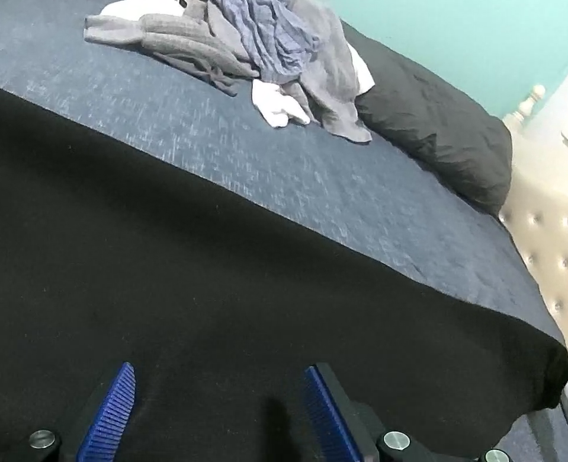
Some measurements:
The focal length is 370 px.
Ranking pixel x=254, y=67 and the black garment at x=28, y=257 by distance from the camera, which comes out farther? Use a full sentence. Depth comparison of pixel x=254, y=67 and the black garment at x=28, y=257: the farther is pixel x=254, y=67.
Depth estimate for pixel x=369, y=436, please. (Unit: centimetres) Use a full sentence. The estimated depth of pixel x=369, y=436 from the camera is 7.9 cm.
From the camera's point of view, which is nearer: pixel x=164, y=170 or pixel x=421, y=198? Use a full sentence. In the comparison between pixel x=164, y=170 and pixel x=421, y=198, the closer to the camera is pixel x=164, y=170.
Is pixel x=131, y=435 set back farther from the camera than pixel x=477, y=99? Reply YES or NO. NO
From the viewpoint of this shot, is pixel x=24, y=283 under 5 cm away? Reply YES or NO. NO
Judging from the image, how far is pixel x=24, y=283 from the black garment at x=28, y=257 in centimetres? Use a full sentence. Pixel x=24, y=283 and the black garment at x=28, y=257 are 1.3 cm apart.
